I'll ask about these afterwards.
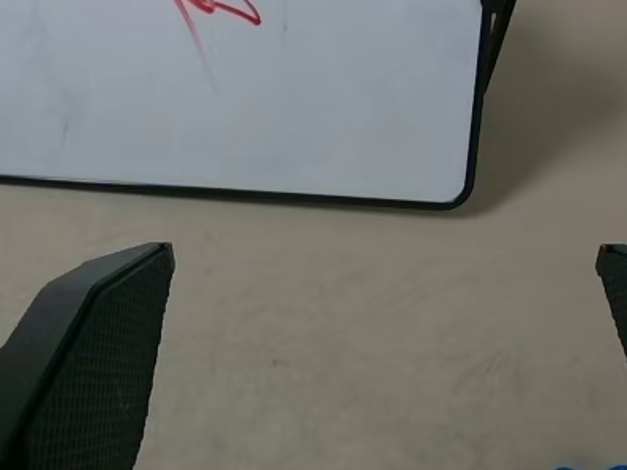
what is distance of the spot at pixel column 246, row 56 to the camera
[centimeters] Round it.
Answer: around 27 cm
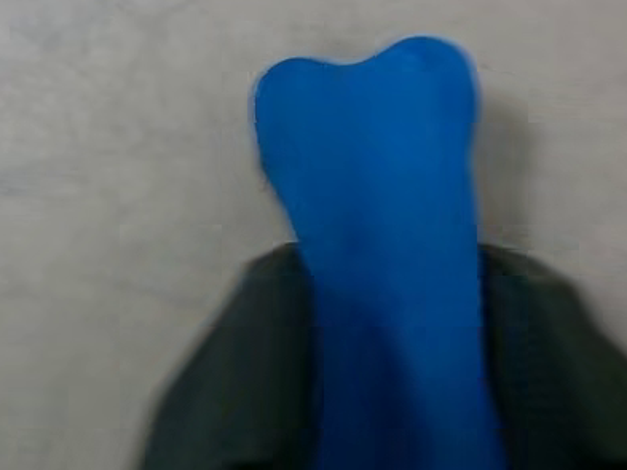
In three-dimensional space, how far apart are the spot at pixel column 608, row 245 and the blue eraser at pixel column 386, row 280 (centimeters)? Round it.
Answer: around 5 cm
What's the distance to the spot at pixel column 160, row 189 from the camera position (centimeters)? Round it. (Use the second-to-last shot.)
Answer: around 31 cm
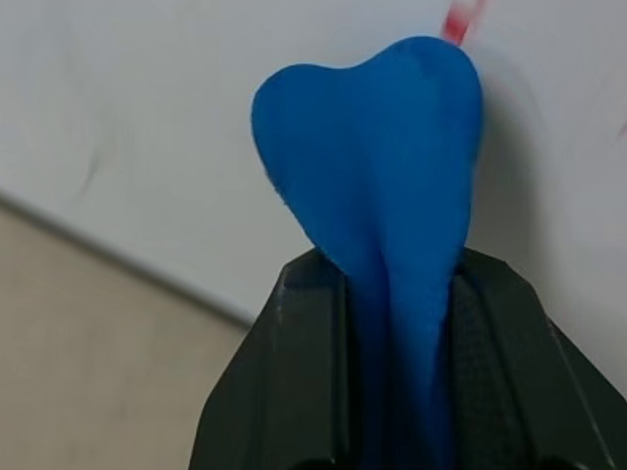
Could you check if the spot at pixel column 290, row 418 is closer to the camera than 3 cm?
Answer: no
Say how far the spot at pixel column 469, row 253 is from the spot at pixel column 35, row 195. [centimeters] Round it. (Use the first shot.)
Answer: around 21 cm
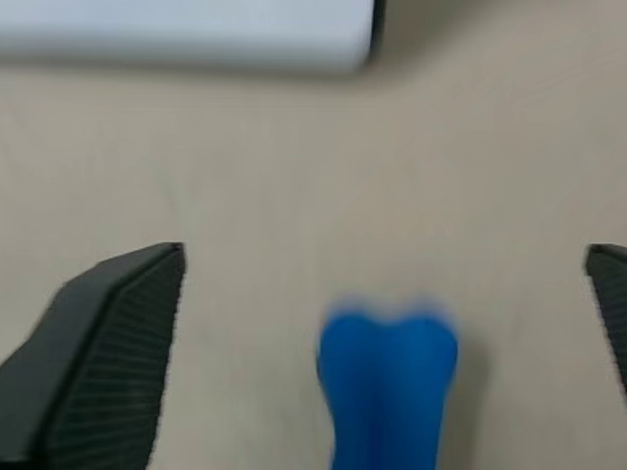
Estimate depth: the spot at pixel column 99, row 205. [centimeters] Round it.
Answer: around 19 cm
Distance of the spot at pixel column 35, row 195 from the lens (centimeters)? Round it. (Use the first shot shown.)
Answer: around 31 cm
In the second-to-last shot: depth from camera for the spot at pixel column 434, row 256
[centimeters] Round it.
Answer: around 8 cm
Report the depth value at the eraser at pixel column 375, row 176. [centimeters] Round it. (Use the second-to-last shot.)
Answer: around 9 cm
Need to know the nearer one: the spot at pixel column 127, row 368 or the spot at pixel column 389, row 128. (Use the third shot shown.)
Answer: the spot at pixel column 389, row 128
